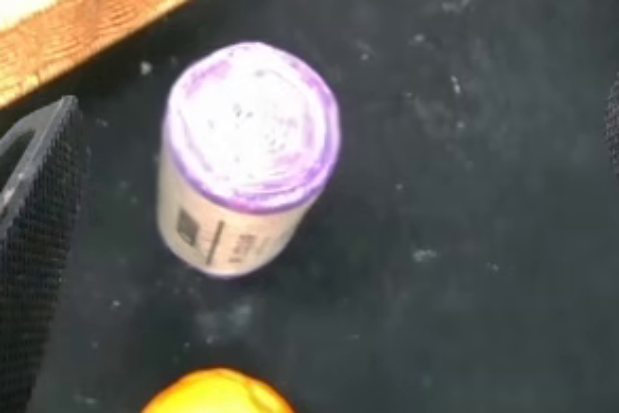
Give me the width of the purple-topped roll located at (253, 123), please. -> 60 millimetres
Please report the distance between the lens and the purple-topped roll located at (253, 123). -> 237 millimetres
